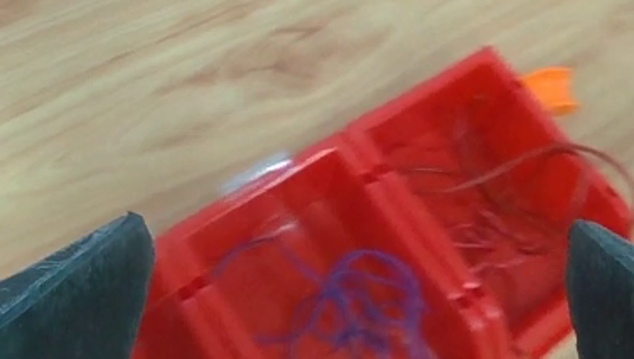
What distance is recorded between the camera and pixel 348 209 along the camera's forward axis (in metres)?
0.465

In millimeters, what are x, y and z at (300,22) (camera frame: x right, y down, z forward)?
(-12, -120, 553)

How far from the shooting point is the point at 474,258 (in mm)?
491

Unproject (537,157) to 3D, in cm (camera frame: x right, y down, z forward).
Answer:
(14.4, -1.4, 46.9)

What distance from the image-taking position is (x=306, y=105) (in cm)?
52.7

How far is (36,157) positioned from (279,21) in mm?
198

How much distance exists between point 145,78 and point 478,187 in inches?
9.75

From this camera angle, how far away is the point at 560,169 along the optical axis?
18.06 inches

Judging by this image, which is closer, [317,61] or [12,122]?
[12,122]

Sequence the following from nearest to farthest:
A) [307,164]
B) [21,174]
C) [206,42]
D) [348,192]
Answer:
[307,164]
[348,192]
[21,174]
[206,42]

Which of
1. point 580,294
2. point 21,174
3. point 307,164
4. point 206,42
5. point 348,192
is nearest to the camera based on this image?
point 580,294

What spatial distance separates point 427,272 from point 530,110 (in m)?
0.130

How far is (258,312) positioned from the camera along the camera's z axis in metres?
0.464

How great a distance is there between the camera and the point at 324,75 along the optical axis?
1.766 feet

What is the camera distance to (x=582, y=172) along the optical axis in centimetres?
44.4

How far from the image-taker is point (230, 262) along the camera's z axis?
1.556 ft

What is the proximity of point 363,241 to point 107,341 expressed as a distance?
0.346 m

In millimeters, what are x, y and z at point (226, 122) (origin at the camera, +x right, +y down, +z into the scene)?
(-62, -41, 516)

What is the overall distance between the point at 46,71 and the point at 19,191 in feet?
0.293

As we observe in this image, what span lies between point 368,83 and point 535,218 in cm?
15.5

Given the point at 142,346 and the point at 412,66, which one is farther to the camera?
the point at 412,66

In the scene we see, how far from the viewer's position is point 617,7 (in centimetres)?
59.2
